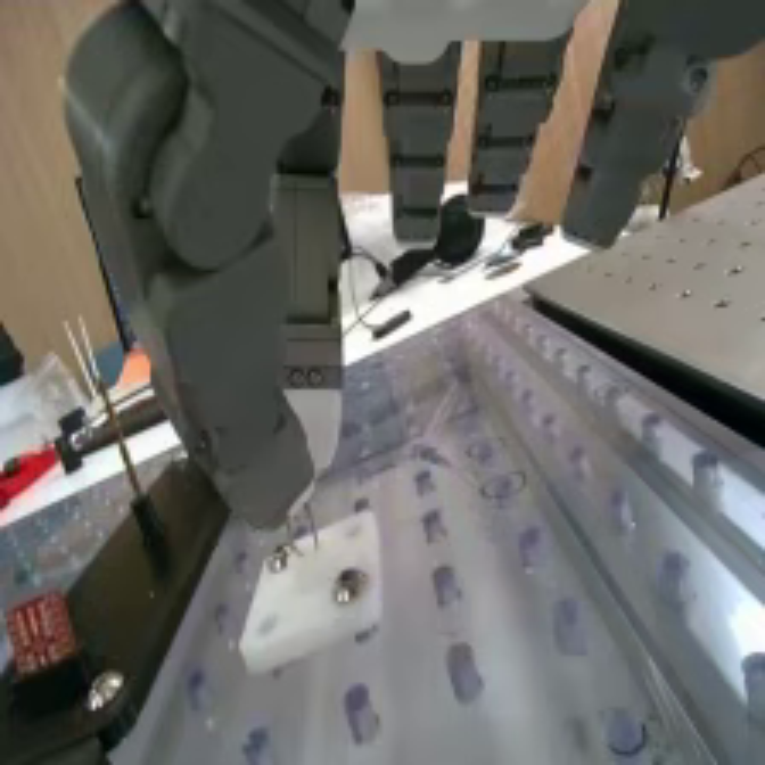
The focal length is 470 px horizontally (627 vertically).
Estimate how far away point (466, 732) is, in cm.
9.2
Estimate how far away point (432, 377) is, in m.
0.26
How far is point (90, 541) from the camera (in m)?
0.27
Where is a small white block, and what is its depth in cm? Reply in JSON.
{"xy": [291, 616], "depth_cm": 12.9}
